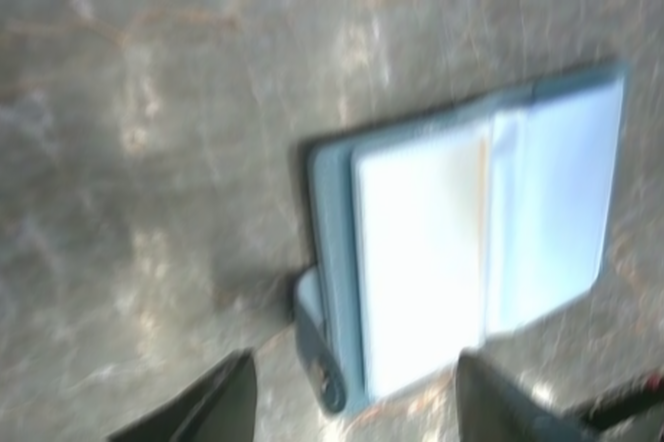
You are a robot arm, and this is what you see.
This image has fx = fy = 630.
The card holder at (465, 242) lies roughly 9.8 cm from the fingertips.
